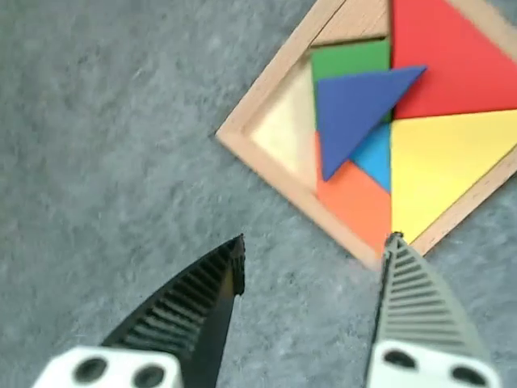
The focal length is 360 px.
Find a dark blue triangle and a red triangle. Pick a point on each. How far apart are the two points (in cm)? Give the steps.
Dark blue triangle: at (352, 103), depth ≈ 16.5 cm
Red triangle: at (469, 77), depth ≈ 16.2 cm
Offset across the image ≈ 5.2 cm
Depth offset = 16.5 − 16.2 = 0.3 cm
Straight-line distance = √(offset across the image² + depth offset²) = √(5.2² + 0.3²) = 5.2 cm
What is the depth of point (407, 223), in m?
0.181
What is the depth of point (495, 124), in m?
0.164
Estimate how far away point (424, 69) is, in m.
0.160
